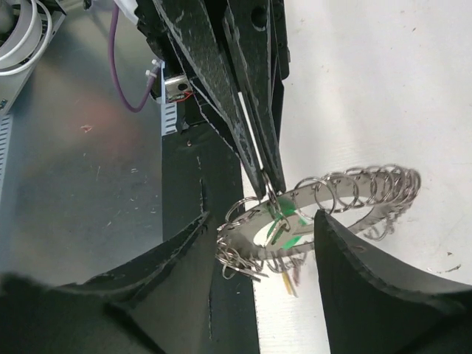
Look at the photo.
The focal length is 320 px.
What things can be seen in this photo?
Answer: There are dark gripper fingers, a black tapered device with a metal strip, a pale item with wire-like loops and a green part, a purple cable, and white and grey surfaces.
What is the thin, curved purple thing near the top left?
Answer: It looks like a purple cable.
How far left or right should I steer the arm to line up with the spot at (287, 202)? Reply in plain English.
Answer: 0.012 m to the right, approximately.
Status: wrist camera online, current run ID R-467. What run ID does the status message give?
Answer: R-467
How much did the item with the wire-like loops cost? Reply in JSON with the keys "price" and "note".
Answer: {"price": null, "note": "The price can't be told from the photo."}
